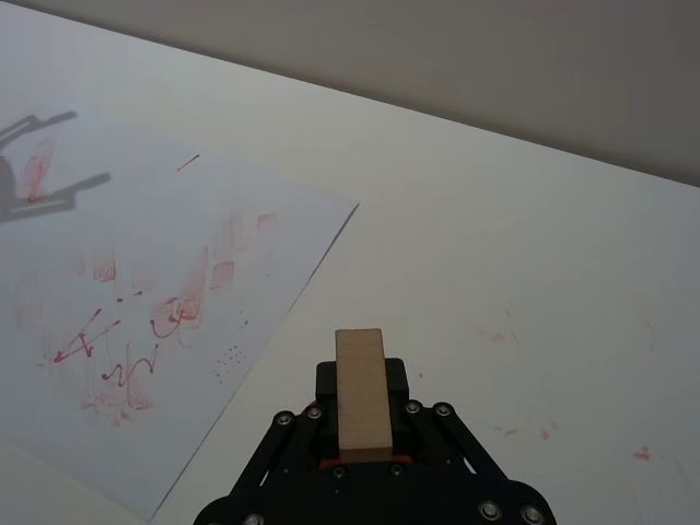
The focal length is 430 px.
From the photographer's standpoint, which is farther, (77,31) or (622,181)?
(77,31)

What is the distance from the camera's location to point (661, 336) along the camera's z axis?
229mm

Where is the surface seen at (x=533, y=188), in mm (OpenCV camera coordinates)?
(118, -48, 279)

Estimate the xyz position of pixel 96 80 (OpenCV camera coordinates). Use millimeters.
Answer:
(-206, -147, 343)

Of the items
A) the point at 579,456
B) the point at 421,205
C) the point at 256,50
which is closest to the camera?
the point at 579,456

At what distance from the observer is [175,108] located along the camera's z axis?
324 mm

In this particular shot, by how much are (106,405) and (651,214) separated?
0.33 m

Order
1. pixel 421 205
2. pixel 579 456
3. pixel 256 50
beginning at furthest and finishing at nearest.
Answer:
1. pixel 256 50
2. pixel 421 205
3. pixel 579 456

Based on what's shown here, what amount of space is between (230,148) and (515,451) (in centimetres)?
25.5

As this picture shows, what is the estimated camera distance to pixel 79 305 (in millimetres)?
241

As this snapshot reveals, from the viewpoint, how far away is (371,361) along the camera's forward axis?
5.94 inches

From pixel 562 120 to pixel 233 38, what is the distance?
0.28 m

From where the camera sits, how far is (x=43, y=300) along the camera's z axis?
0.24m

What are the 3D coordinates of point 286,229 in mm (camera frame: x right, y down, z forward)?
(-41, -21, 265)

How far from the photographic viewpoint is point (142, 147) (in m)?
0.30

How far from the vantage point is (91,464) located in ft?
0.67

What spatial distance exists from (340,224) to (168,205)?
0.11 metres

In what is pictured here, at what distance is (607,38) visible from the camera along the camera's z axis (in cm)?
25.9

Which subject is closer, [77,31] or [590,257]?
[590,257]

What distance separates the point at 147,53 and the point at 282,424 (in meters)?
0.36

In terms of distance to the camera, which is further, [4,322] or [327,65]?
[327,65]

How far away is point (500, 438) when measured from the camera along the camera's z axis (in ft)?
0.68

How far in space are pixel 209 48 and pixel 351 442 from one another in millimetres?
384
